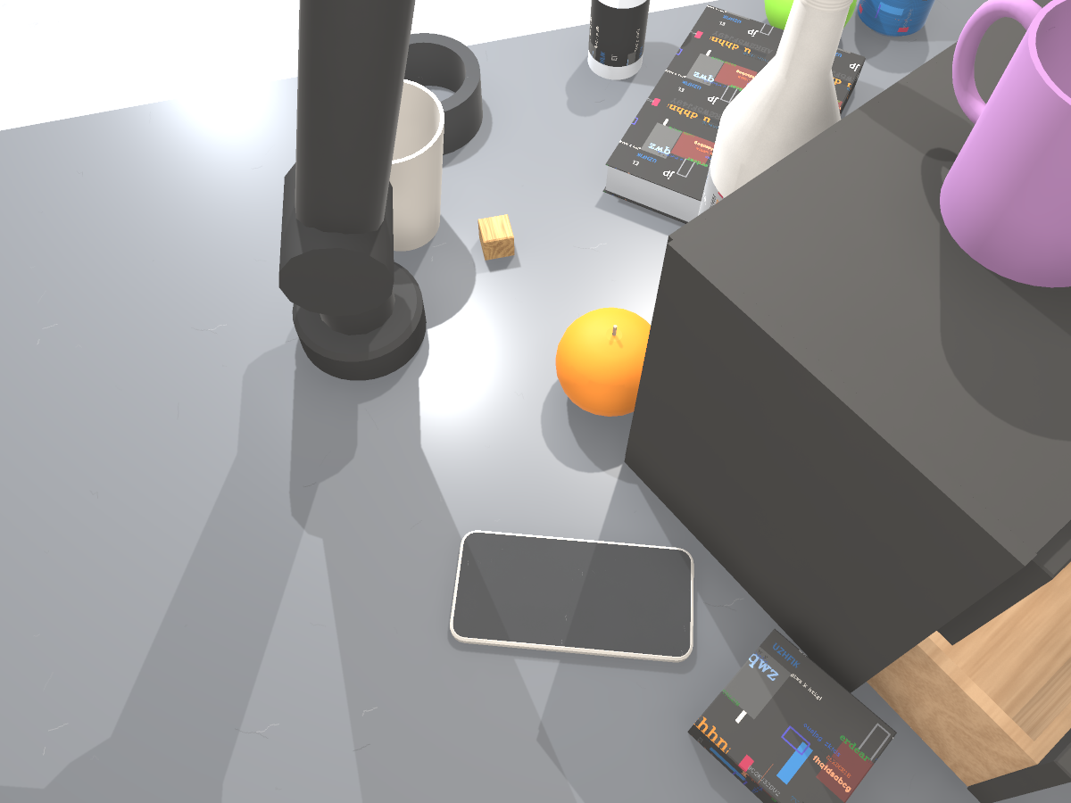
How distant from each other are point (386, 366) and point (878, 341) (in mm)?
375

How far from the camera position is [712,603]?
2.042 feet

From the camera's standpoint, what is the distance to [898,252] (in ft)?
1.493

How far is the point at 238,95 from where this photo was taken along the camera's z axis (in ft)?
2.791

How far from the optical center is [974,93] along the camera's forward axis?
0.467 meters

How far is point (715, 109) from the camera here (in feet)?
2.617

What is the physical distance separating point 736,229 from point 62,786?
0.509 meters

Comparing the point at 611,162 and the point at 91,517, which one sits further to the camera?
the point at 611,162

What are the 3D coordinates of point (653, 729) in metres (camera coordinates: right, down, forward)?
(0.074, 0.204, 0.583)

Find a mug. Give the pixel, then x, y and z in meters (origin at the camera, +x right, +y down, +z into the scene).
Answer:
(1016, 149), at (0.206, -0.108, 0.402)

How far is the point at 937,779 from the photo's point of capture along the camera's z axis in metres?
0.570

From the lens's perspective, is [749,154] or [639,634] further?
[639,634]

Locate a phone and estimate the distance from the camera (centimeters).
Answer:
[574,596], 61.6 centimeters

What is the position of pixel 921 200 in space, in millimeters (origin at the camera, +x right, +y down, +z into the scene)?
(194, -101, 471)

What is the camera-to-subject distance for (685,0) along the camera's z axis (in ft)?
7.655

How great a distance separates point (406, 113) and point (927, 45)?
1.671 ft

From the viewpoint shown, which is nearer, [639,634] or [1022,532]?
[1022,532]

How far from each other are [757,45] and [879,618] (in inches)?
21.62

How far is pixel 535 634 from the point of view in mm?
604
